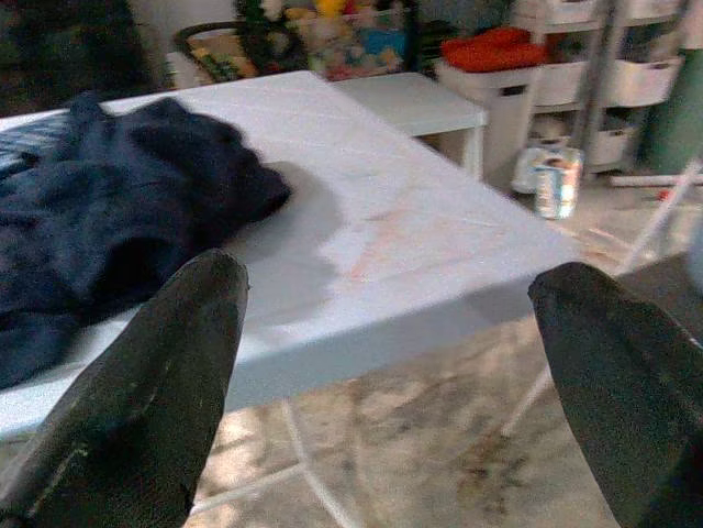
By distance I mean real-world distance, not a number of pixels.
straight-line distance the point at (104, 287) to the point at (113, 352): 242 millimetres.
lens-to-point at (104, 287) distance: 276 millimetres.
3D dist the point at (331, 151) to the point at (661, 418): 490 millimetres.
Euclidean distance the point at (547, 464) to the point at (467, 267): 797 millimetres.
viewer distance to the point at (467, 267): 320 millimetres.
